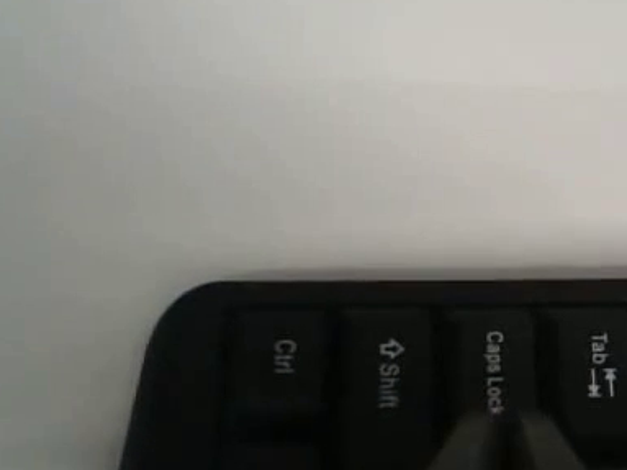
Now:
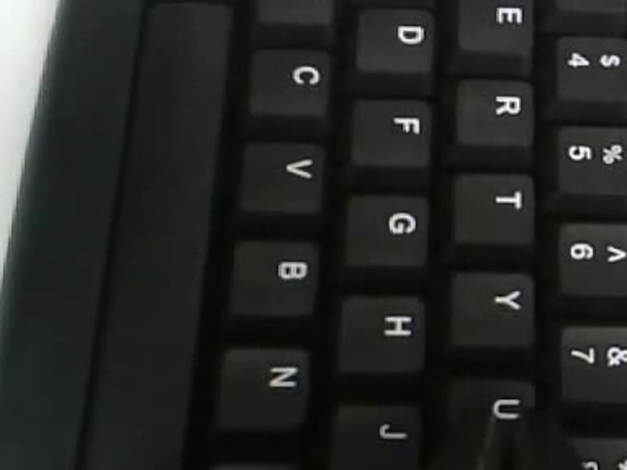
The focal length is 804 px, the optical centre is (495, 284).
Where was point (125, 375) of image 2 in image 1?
out of view
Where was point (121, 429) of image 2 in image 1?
out of view
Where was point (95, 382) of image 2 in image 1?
out of view
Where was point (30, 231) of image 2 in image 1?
out of view
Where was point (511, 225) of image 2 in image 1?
out of view
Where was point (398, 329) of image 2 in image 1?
out of view
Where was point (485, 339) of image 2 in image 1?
out of view
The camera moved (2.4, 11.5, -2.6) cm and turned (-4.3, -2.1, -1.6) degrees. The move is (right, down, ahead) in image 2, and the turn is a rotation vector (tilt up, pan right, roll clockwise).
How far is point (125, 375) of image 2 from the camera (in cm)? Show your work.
In image 1: out of view, so can't triangulate
Estimated depth: about 13.6 cm
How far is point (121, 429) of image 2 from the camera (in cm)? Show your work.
In image 1: out of view, so can't triangulate
Estimated depth: about 13.3 cm
